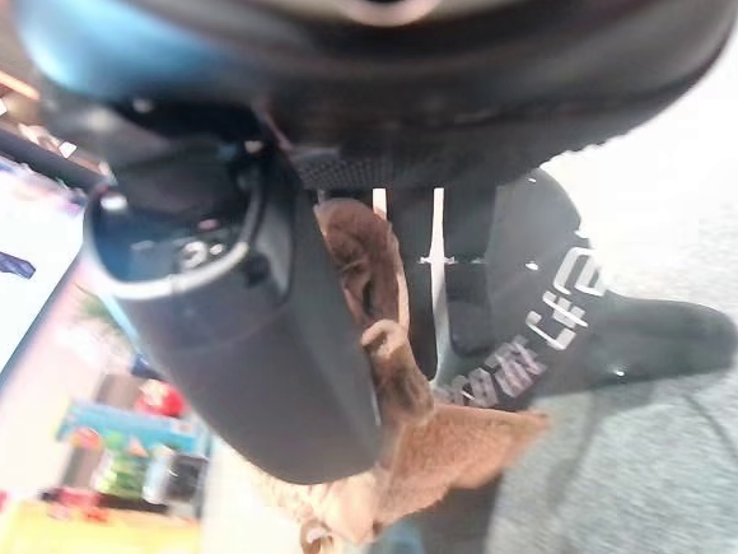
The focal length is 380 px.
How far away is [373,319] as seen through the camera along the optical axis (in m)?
0.11

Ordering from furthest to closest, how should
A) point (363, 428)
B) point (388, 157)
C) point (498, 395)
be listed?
point (498, 395), point (363, 428), point (388, 157)

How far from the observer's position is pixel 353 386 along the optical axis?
85 mm

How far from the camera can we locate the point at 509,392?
198mm

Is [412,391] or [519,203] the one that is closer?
[412,391]

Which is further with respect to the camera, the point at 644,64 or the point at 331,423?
the point at 331,423

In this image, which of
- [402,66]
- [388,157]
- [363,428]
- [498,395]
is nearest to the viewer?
[402,66]

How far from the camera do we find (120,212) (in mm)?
63

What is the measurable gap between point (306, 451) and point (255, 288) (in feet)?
0.15

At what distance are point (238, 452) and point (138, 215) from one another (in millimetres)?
53

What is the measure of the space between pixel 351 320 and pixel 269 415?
0.086ft

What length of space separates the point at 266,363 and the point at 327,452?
3.4 centimetres

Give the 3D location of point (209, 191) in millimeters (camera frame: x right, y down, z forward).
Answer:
(-25, -13, 61)

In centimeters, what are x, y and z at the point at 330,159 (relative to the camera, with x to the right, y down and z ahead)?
(-0.7, -2.2, 7.1)

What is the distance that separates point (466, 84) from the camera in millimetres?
51

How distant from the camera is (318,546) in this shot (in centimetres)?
11.8

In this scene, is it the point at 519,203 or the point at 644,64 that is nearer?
the point at 644,64

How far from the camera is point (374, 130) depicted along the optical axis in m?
0.06

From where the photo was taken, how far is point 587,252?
19.7 centimetres

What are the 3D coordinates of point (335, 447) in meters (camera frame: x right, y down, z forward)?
(-0.008, 0.040, 0.088)

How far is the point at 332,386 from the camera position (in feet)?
0.26
